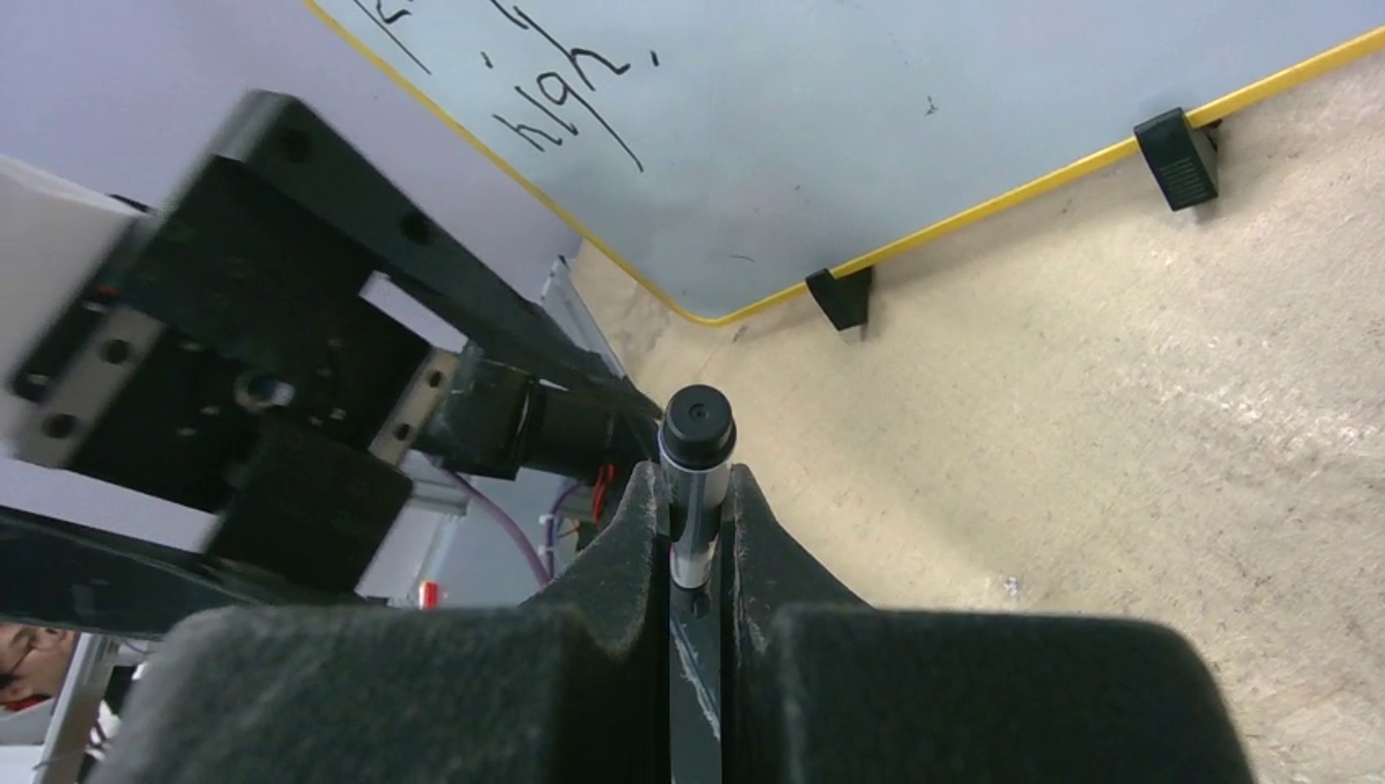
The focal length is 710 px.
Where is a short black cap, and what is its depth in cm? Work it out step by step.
Position in the image: (699, 425)
Opposite edges: (698, 386), (698, 469)
Size in pixels = 469 - 386 = 83 px
Real size ≈ 1.2 cm
Depth = focal length · real size / size in pixels = 710 · 1.2 / 83 = 10.3 cm
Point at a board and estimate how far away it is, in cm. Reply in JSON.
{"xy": [757, 139], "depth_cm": 29.1}
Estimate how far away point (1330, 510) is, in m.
0.182
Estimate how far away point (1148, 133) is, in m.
0.213
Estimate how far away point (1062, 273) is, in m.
0.263
